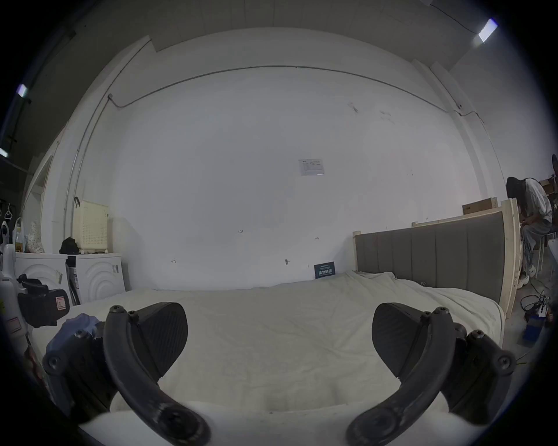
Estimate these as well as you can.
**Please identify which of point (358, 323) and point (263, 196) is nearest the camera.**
point (358, 323)

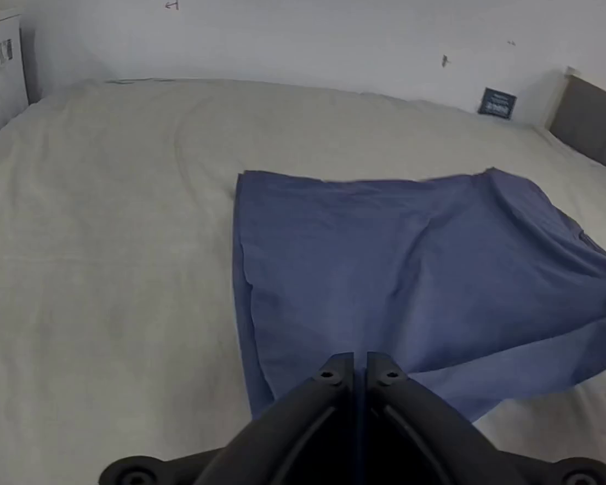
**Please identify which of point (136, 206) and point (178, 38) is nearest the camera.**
point (136, 206)

